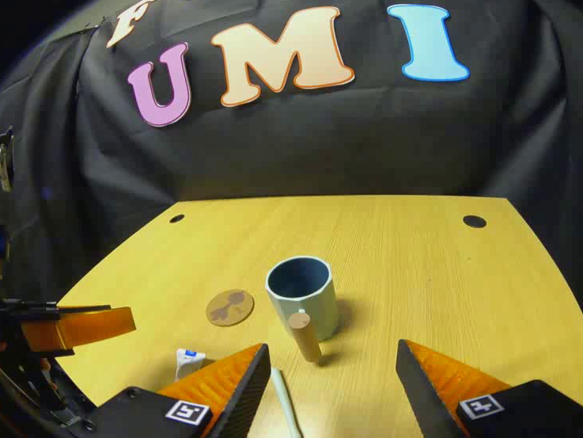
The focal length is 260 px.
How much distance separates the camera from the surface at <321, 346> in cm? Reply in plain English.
The surface at <321, 346> lies at roughly 27.5 cm from the camera.
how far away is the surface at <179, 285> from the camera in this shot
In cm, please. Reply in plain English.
The distance from the camera to the surface at <179, 285> comes out to 44.7 cm.
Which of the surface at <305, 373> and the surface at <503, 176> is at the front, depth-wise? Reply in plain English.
Comparing the surface at <305, 373> and the surface at <503, 176>, the smaller distance from the camera belongs to the surface at <305, 373>.
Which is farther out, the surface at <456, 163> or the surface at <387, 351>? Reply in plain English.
Of the surface at <456, 163> and the surface at <387, 351>, the one sitting further away is the surface at <456, 163>.
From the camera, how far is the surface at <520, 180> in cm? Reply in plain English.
The estimated depth of the surface at <520, 180> from the camera is 48.9 cm.
